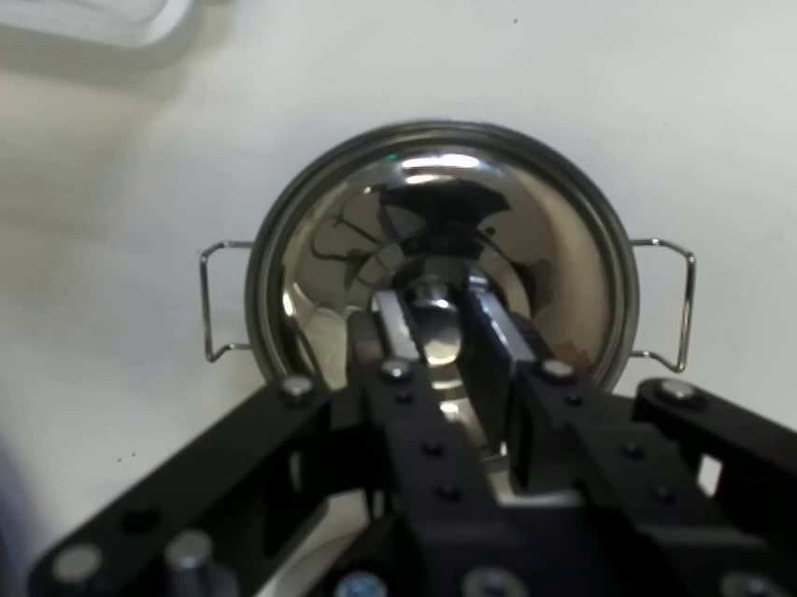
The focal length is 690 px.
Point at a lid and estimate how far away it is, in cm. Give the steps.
Pixel: (433, 194)
Edges: (253, 254), (632, 254)
Apparent size = 632 - 253 = 379 px
Real size ~ 10.3 cm
Distance = focal length * real size / apparent size = 690 * 10.3 / 379 = 18.8 cm
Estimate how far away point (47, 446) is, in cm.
25.1
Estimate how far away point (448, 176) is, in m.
0.18
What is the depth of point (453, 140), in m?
0.18
